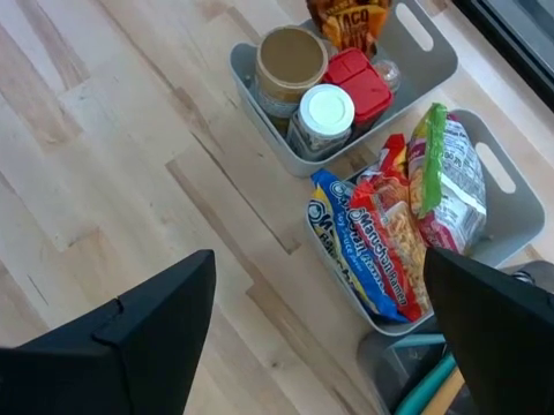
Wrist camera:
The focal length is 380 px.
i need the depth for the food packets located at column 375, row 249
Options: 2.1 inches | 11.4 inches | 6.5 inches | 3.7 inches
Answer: 11.4 inches
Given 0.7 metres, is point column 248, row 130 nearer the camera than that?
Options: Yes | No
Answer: Yes
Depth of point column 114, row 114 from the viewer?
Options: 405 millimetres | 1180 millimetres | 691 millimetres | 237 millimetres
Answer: 405 millimetres
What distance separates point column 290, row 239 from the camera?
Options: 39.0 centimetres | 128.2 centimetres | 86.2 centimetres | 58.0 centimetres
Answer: 39.0 centimetres
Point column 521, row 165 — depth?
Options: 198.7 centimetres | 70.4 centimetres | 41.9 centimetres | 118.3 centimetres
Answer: 41.9 centimetres
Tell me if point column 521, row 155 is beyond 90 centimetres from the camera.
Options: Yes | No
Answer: No
